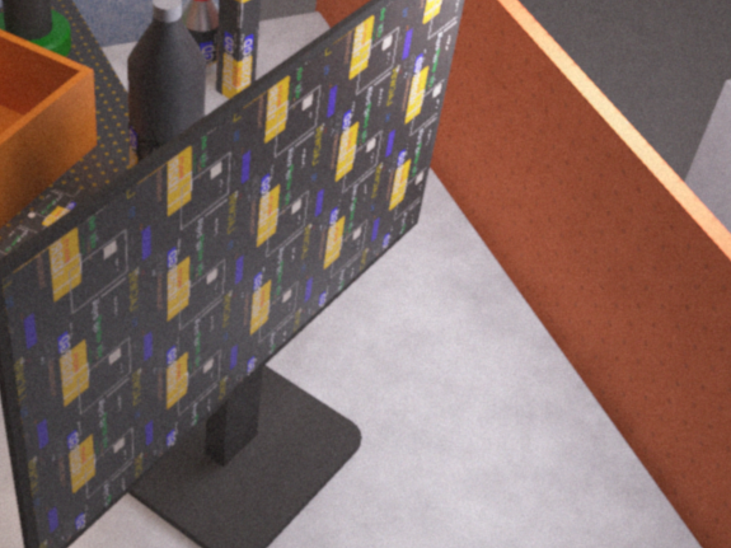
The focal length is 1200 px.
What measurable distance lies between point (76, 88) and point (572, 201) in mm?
618

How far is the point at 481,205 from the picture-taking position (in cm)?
150.7

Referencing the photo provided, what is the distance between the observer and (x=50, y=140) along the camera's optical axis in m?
1.46

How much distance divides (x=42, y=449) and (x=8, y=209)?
24.89 inches

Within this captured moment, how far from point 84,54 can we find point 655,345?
923mm

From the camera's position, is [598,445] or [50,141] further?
[50,141]

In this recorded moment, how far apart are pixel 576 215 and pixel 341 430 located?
344 millimetres

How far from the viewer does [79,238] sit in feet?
2.55

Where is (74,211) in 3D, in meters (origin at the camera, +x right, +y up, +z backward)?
(-0.188, 0.040, -0.766)

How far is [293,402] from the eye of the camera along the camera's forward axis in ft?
4.25

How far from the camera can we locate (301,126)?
38.17 inches

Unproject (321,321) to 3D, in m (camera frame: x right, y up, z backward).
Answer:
(-0.052, -0.055, -1.396)

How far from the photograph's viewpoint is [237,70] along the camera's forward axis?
5.313ft

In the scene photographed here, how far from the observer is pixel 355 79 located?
3.313ft

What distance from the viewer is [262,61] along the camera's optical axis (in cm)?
173.8
